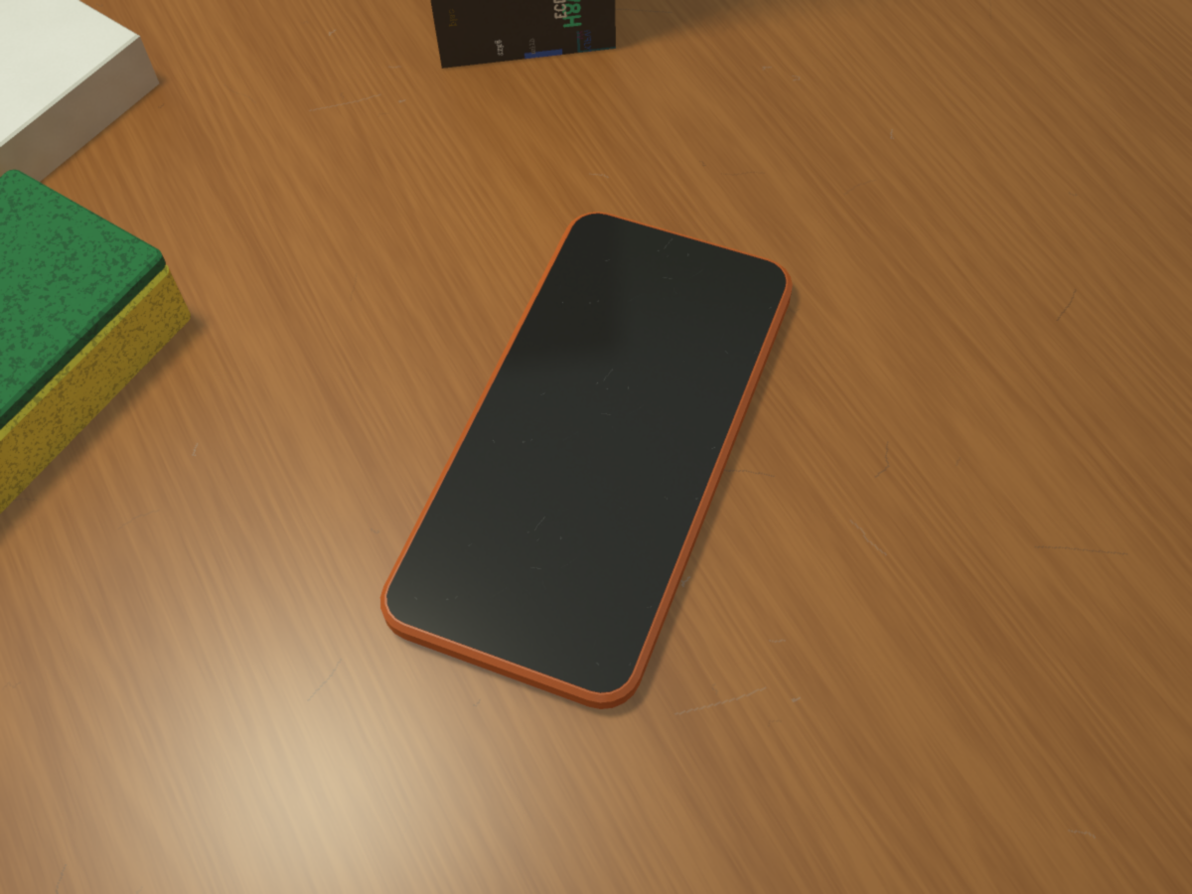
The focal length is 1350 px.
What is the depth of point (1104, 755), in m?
0.344
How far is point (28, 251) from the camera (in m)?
0.394
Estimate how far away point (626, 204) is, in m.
0.440
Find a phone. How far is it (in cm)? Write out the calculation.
Pixel: (590, 461)
Edge pixels: (476, 405), (712, 498)
Size in pixels = √((712 − 476)² + (498 − 405)²) = 254 px
Real size ≈ 7.4 cm
Depth = focal length × real size ÷ size in pixels = 1350 × 7.4 ÷ 254 = 39.3 cm
